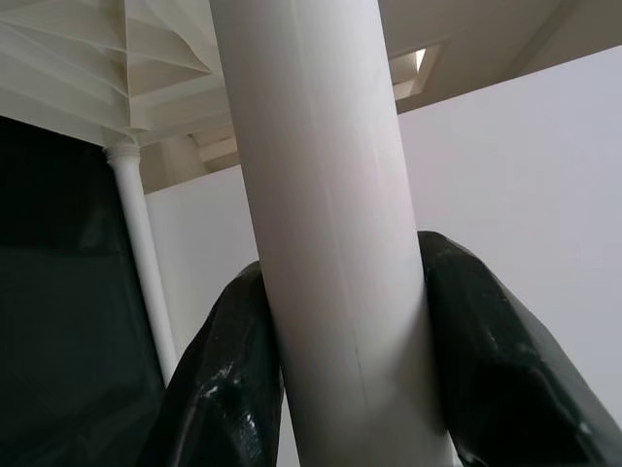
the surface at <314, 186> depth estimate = 65 millimetres
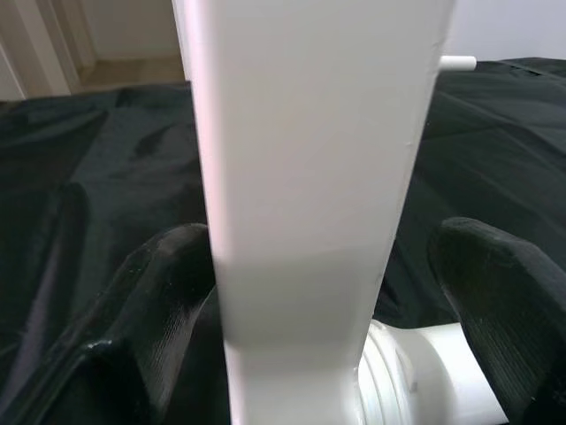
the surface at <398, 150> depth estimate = 62 millimetres
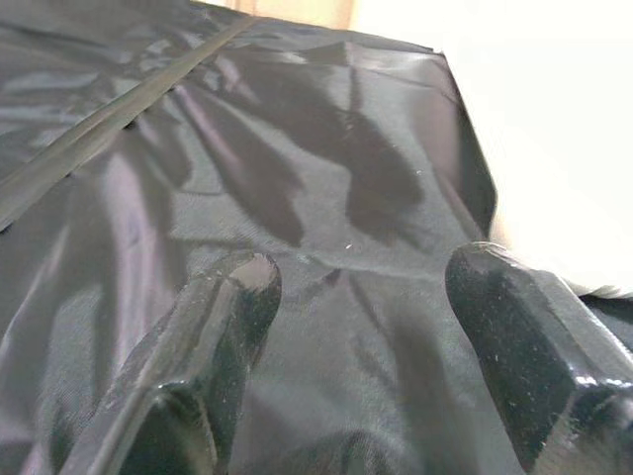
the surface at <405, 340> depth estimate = 126 millimetres
